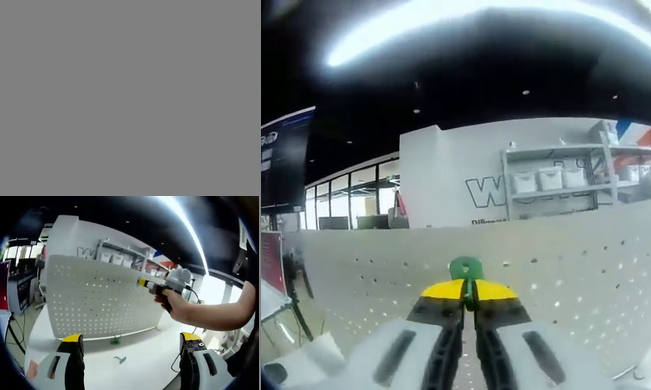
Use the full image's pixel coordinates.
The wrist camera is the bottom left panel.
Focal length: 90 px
Q1. I want the depth gap: how far behind the white table at (x=150, y=357) is the point at (x=144, y=248)?
A1. 249.6 cm.

Q2. distance from camera to the white pegboard mounting plate at (x=97, y=297)?
A2. 31.7 cm.

Q3. How far back from the point at (x=72, y=268) is the point at (x=71, y=247) along the optical axis?
A3. 157.2 cm.

Q4. Who's farther from the camera here, the point at (x=136, y=244) or the point at (x=92, y=323)?
A4. The point at (x=136, y=244).

Q5. Checking: how far is the point at (x=140, y=250) from my camera right now?
A5. 297.2 cm.

Q6. From the camera, how far is the point at (x=137, y=294)?
A6. 42.1 cm.

